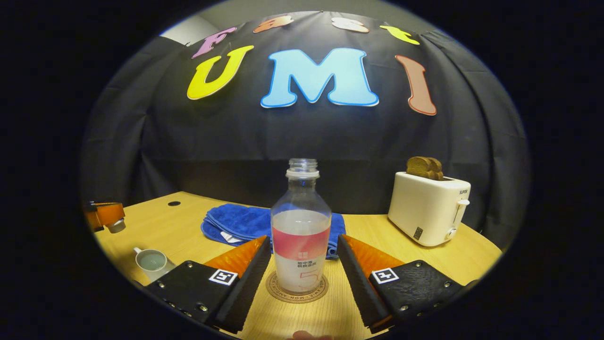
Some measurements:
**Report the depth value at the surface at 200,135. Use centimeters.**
45.7 cm

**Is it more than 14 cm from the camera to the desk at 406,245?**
yes

